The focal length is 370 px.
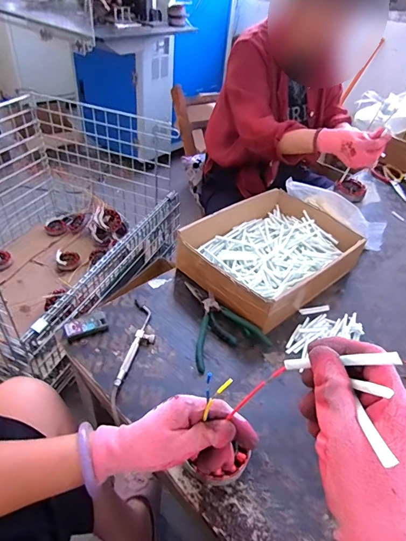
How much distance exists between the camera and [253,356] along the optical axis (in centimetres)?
60.9

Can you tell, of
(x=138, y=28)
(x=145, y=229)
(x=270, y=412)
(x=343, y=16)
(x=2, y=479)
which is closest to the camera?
(x=2, y=479)

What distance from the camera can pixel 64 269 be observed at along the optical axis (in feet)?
4.445

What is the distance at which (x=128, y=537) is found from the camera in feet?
2.211

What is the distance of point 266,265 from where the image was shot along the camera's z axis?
73.6 cm

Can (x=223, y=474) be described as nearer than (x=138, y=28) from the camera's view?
Yes

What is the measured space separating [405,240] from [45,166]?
133.5cm

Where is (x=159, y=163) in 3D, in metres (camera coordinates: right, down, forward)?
(-0.162, -0.395, 1.359)

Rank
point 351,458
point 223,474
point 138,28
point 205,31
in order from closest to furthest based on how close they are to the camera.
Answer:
1. point 351,458
2. point 223,474
3. point 138,28
4. point 205,31

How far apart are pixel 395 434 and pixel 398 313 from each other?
56.3cm

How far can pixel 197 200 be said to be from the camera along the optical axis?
4.383 feet

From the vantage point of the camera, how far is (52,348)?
93.7 centimetres

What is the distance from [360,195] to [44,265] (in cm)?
109.7

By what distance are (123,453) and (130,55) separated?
1.848 metres

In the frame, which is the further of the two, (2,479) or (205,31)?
(205,31)

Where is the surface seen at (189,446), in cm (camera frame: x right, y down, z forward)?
(-1.3, 16.2, 33.9)

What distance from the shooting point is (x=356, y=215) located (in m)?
0.741

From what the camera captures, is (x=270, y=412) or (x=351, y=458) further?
(x=270, y=412)

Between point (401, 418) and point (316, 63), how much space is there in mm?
1082

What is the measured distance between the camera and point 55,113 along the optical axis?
4.449ft

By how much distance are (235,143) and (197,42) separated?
1147mm

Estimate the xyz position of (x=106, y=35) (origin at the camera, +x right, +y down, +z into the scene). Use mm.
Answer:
(-410, -998, 1558)

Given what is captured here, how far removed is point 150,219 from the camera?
1262 mm
